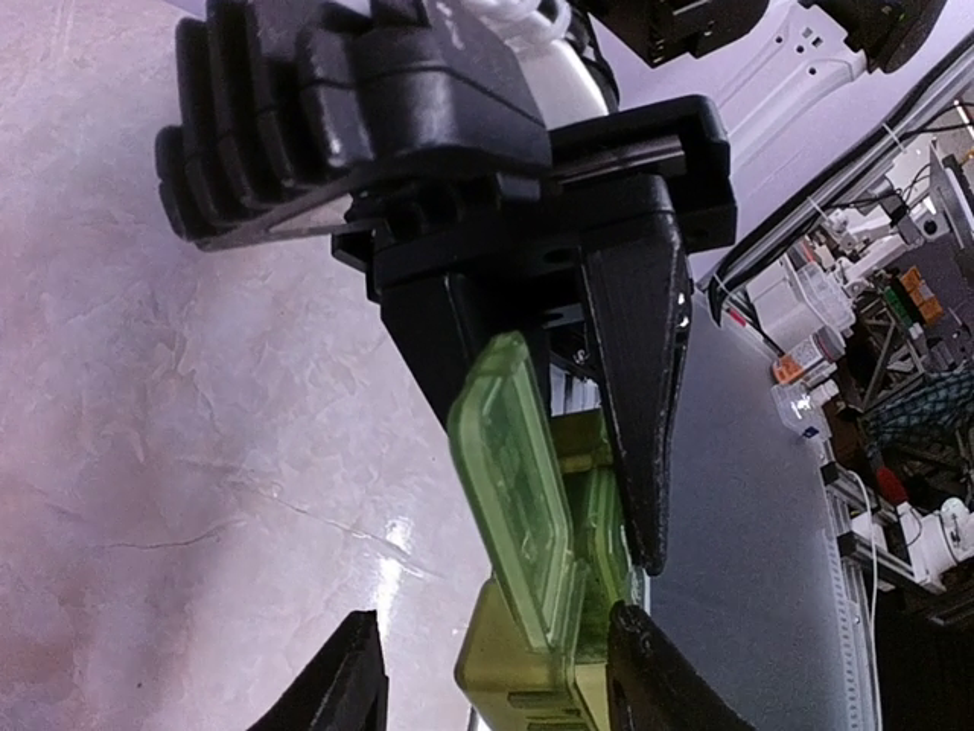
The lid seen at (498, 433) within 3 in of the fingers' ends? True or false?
True
